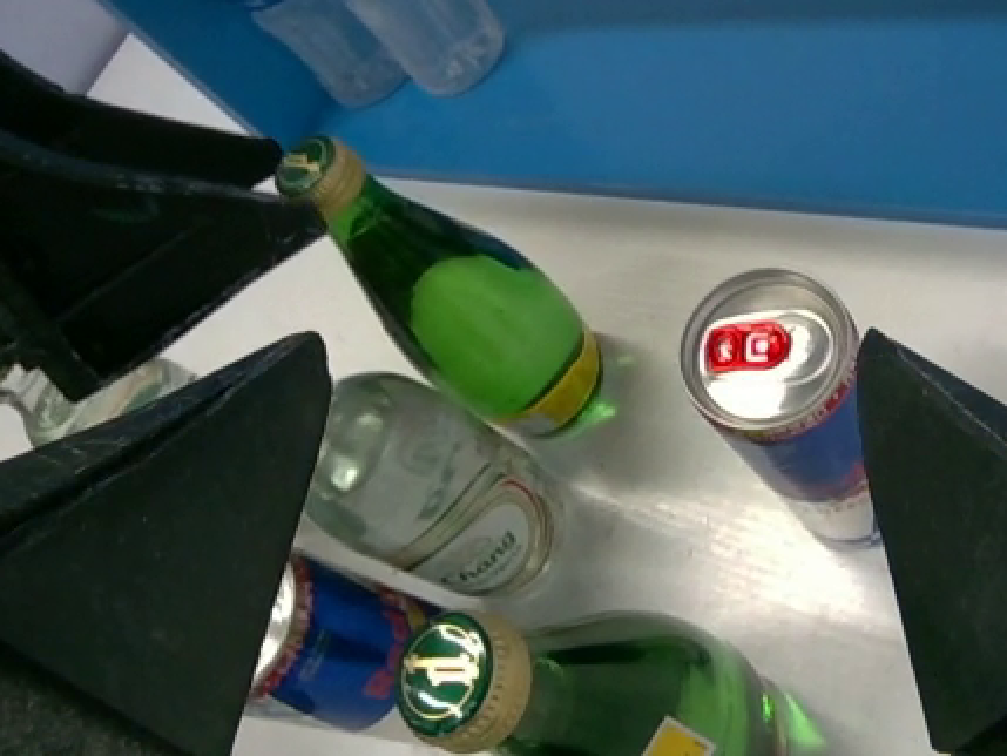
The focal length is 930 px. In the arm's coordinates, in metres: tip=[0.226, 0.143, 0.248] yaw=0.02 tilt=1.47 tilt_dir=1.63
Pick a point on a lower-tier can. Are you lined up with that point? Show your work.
Lower-tier can: pixel (771, 343)
Where the gripper would land if it went straight down: (887, 633)
Gap right in the image ≈ 0.001 m
Gap up in the image ≈ 0.056 m
Image right, in the arm's axes = (cos(yaw), sin(yaw)) = (cos(0.02), sin(0.02)) = (1.000, 0.020)
Image up, in the arm's axes = (-sin(yaw), cos(yaw)) = (-0.020, 1.000)
Move = gap right × image right + gap up × image up = 0.001 × (1.000, 0.020) + 0.056 × (-0.020, 1.000) = (0.000, 0.056) m
New position = tip + move = (0.226, 0.143) + (0.000, 0.056) = (0.226, 0.199) m
Distance to move = √(0.000² + 0.056²) = 0.056 m
Lined up (within 0.02 m)? 0.056 ≥ 0.02, so no
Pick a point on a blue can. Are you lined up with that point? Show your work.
Blue can: pixel (336, 637)
Where the gripper would land if it went straight down: (887, 633)
Gap right in the image ≈ -0.156 m
Gap up in the image ≈ -0.009 m
Image right, in the arm's axes = (cos(yaw), sin(yaw)) = (cos(0.02), sin(0.02)) = (1.000, 0.020)
Image up, in the arm's axes = (-sin(yaw), cos(yaw)) = (-0.020, 1.000)
Move = gap right × image right + gap up × image up = -0.156 × (1.000, 0.020) + (-0.009) × (-0.020, 1.000) = (-0.156, -0.012) m
New position = tip + move = (0.226, 0.143) + (-0.156, -0.012) = (0.070, 0.131) m
Distance to move = √((-0.156)² + (-0.012)²) = 0.156 m
Lined up (within 0.02 m)? 0.156 ≥ 0.02, so no
